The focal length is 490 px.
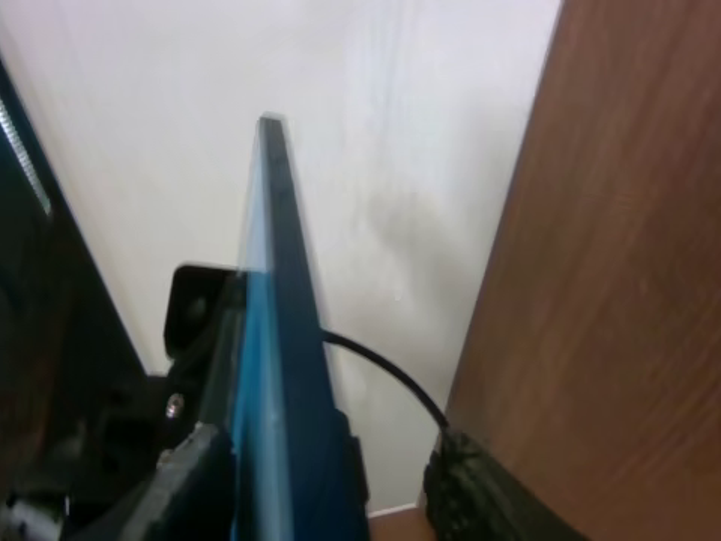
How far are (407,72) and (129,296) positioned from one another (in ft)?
1.048

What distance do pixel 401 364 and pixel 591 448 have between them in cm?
27.3

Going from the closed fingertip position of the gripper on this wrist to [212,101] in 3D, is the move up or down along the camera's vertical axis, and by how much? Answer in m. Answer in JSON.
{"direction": "up", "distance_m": 0.155}

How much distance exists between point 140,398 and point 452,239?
37.6cm

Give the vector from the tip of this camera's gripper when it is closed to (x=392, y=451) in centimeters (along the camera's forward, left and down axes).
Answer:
(69.9, -5.6, 25.9)

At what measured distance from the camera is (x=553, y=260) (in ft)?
1.346

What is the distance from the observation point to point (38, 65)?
0.299 meters

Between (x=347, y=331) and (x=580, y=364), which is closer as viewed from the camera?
(x=580, y=364)

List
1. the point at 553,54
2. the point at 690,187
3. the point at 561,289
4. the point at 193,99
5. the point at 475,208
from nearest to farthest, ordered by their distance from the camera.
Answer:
the point at 690,187 < the point at 193,99 < the point at 553,54 < the point at 561,289 < the point at 475,208

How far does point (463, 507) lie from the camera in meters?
0.073

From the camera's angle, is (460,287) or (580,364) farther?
(460,287)

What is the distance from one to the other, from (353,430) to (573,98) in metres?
0.540

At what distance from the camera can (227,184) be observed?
39.2 cm

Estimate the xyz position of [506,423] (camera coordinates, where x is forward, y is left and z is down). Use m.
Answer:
(0.530, -0.157, 0.164)

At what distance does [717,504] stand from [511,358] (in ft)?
0.745

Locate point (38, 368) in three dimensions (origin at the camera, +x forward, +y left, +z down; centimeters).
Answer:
(201.0, 137.9, 42.1)

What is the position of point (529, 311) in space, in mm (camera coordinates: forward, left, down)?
(458, -156, 38)

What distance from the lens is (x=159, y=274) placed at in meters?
0.442

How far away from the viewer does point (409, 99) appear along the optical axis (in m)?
0.382

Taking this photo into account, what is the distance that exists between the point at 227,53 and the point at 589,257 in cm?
29.5

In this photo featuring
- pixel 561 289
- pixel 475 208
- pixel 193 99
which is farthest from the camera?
pixel 475 208

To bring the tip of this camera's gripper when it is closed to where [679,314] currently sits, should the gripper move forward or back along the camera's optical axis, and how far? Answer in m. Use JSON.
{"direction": "forward", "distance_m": 0.199}

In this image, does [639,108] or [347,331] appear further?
[347,331]

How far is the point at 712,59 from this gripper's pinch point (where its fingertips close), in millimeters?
280

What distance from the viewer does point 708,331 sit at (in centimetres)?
27.6

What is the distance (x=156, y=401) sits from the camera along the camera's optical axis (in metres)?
0.172

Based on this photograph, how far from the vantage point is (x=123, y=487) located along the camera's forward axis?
16.6cm
